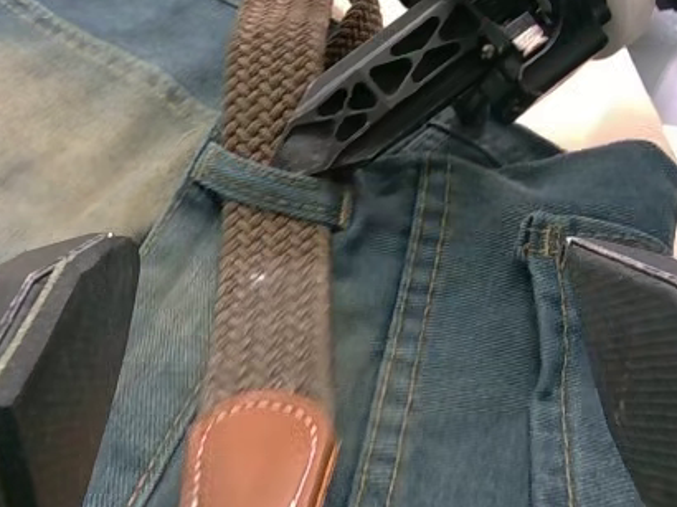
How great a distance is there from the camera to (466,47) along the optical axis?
6.82 inches

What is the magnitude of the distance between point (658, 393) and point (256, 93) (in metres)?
0.142

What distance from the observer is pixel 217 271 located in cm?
17.7

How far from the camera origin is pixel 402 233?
0.661 ft

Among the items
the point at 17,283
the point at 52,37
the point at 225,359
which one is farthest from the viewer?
the point at 52,37

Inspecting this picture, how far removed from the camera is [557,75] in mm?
177

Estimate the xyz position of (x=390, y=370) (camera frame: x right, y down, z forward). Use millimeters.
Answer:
(14, 32, 181)

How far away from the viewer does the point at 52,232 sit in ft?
0.572

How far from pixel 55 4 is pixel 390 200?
0.142m

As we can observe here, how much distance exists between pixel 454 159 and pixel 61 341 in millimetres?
164

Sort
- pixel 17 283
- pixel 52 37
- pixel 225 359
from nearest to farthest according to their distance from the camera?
pixel 17 283 → pixel 225 359 → pixel 52 37

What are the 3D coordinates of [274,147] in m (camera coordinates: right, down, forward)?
(-0.018, -0.030, 0.184)

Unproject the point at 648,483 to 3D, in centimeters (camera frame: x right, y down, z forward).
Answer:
(3.7, 2.8, 8.0)

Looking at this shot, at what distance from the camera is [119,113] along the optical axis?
0.204 meters

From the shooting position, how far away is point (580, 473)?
0.557ft

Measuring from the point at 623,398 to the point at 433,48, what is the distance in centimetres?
11.4

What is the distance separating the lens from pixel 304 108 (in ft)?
0.592

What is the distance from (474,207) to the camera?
0.679 ft

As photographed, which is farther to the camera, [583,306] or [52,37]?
[52,37]

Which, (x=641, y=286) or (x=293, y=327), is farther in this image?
(x=293, y=327)

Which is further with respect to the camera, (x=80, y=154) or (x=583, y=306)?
(x=80, y=154)

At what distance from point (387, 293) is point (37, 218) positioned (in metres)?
0.101

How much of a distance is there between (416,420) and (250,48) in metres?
0.118
